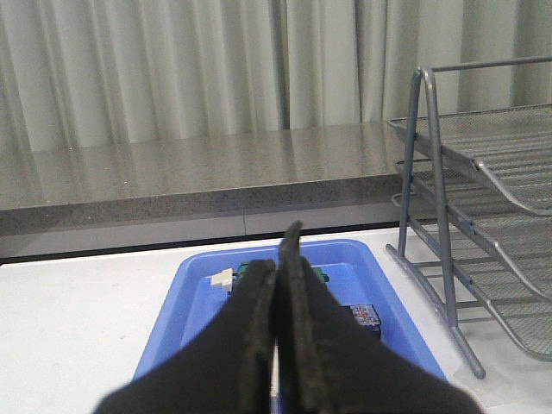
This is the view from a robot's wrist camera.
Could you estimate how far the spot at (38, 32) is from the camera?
Looks like 1.187 m.
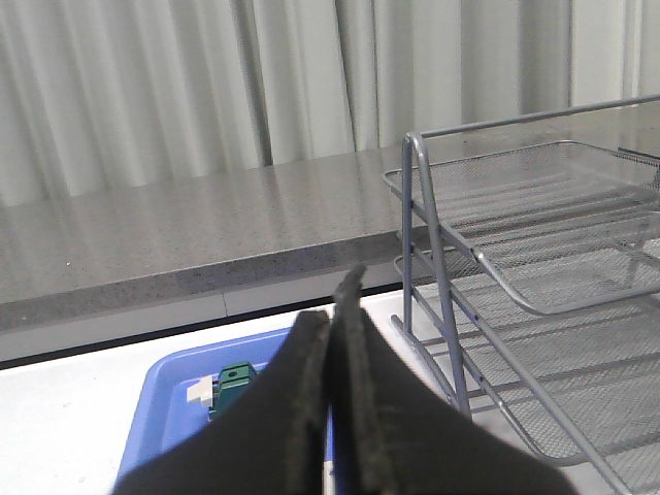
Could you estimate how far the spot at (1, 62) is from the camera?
Looks like 1.116 m.
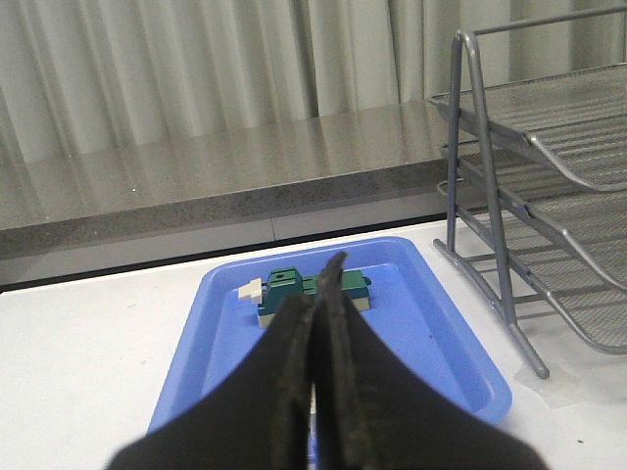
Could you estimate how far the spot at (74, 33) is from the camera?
Looks like 1.181 m.
